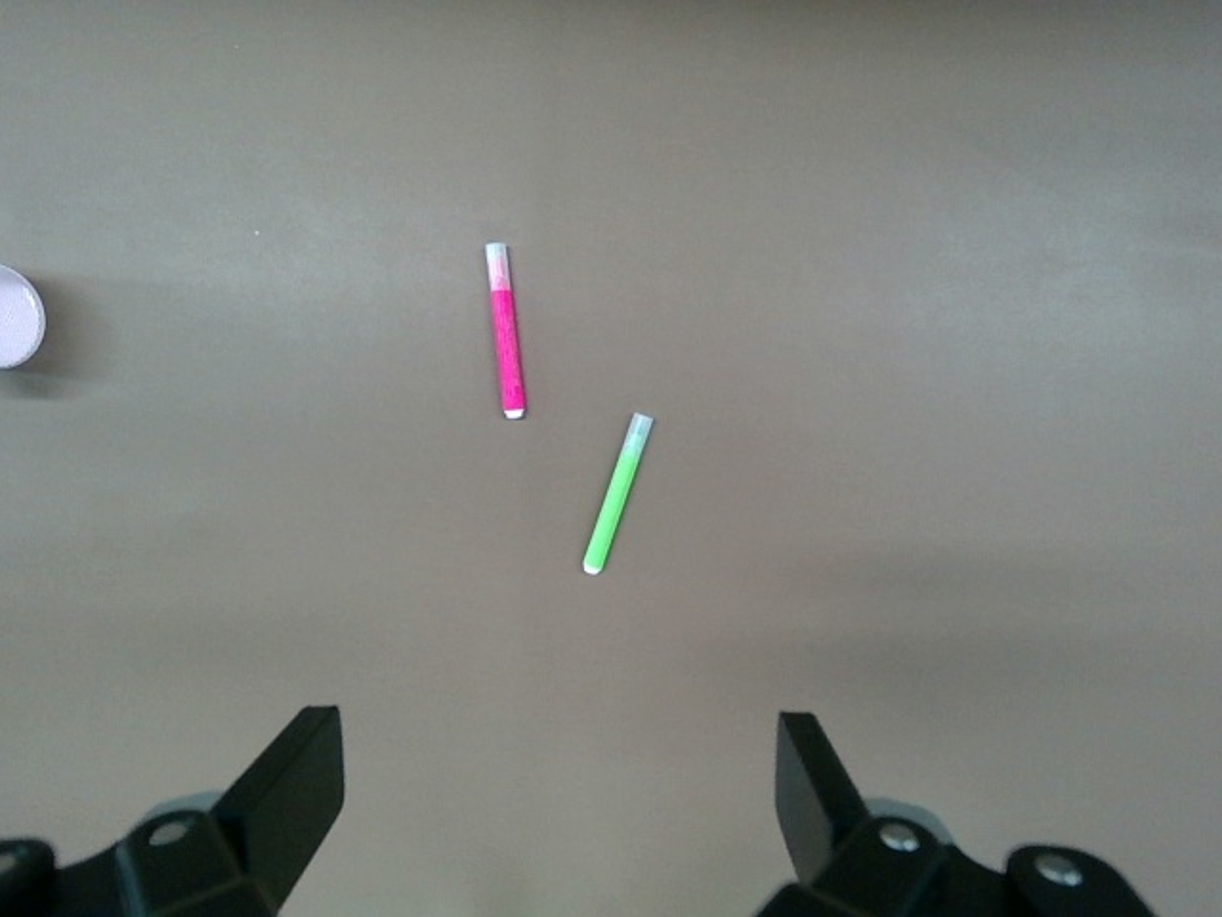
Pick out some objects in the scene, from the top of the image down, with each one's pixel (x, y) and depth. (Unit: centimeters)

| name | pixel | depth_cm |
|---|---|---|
| pink marker | [503, 302] | 56.2 |
| white round cap | [21, 310] | 55.1 |
| green marker | [619, 488] | 58.1 |

